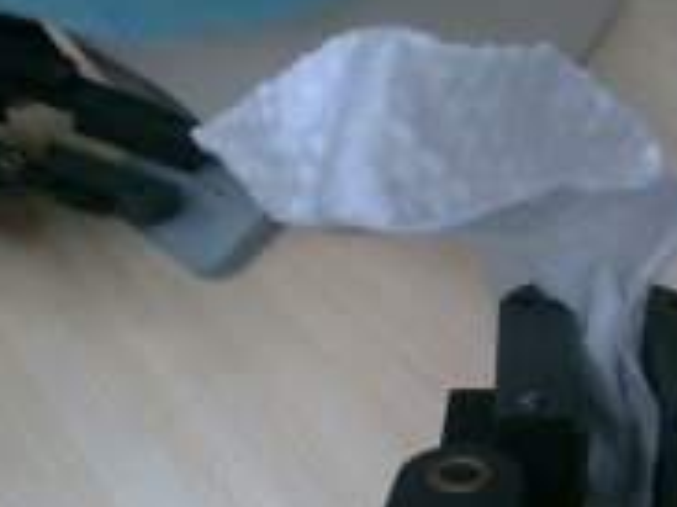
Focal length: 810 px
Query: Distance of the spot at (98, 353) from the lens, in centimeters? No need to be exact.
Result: The camera is 29cm from the spot at (98, 353).
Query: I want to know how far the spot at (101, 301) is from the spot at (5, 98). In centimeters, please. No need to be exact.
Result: Somewhere around 8cm.
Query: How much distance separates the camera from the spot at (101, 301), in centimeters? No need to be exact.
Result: It's about 30cm away.
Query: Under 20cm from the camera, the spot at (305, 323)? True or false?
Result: false
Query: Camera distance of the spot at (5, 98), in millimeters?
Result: About 307mm from the camera.
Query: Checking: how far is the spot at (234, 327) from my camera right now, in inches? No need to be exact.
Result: 11in.
